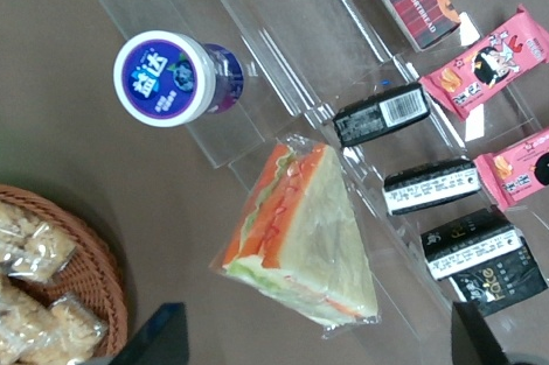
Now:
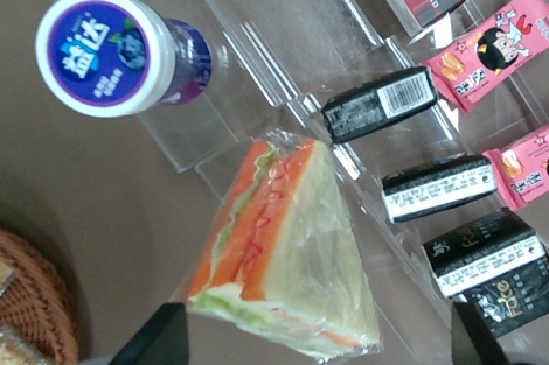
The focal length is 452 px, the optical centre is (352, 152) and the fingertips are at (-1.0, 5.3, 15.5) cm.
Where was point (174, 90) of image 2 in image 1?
[214, 104]
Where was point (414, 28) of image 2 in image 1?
[416, 48]
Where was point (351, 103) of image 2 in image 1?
[357, 113]
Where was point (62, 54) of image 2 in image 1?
[132, 79]
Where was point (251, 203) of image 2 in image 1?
[272, 195]
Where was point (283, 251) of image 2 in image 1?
[295, 233]
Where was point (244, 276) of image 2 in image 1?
[265, 251]
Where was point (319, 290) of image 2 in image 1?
[323, 265]
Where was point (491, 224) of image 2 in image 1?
[477, 219]
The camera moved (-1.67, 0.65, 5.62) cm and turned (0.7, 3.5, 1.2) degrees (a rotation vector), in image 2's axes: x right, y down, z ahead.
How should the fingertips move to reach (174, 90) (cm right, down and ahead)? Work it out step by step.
Match in image 1: (214, 104)
Lens distortion: small
Corrected for the turn = (214, 104) rotated by (-0.7, -3.5, -1.2) degrees = (182, 112)
Parallax in y = 112 − 90 = 22 px
Pixels from centre = 112 − 152 = -40 px
Depth = (focal length × move down − pixels from centre × move ahead) ÷ parallax = (452 × 0.65 − (-40) × 5.62) ÷ 22 = (293.8 − (-224.8)) ÷ 22 = 518.6 ÷ 22 = 23.6 cm
Right of the camera = (x − centre x) × depth ÷ focal length = (174 − 352) × 23.6 ÷ 452 = -9.3 cm
Down from the camera = (y − centre y) × depth ÷ focal length = (90 − 152) × 23.6 ÷ 452 = -3.2 cm
Offset = (right, down, depth) − fingertips = (-9.3, -3.2, 23.6) − (-1.0, 5.3, 15.5) = (-8.3, -8.5, 8.1) cm
If I closed now, would that point be between the fingertips? no
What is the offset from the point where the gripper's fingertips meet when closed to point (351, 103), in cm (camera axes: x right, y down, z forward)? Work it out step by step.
Match in image 1: (357, 113)
Lens distortion: small
Corrected for the turn = (357, 113) rotated by (-0.7, -3.5, -1.2) degrees = (329, 119)
Parallax in x = 329 − 351 = -22 px
Pixels from centre = 329 − 352 = -23 px
Depth = (focal length × move right − pixels from centre × move ahead) ÷ parallax = (452 × (-1.67) − (-23) × 5.62) ÷ (-22) = (-754.84 − (-129.26)) ÷ (-22) = -625.58 ÷ (-22) = 28.4 cm
Right of the camera = (x − centre x) × depth ÷ focal length = (351 − 352) × 28.4 ÷ 452 = -0.1 cm
Down from the camera = (y − centre y) × depth ÷ focal length = (103 − 152) × 28.4 ÷ 452 = -3.1 cm
Offset = (right, down, depth) − fingertips = (-0.1, -3.1, 28.4) − (-1.0, 5.3, 15.5) = (0.9, -8.4, 12.9) cm
If I closed now, would that point be between the fingertips? no
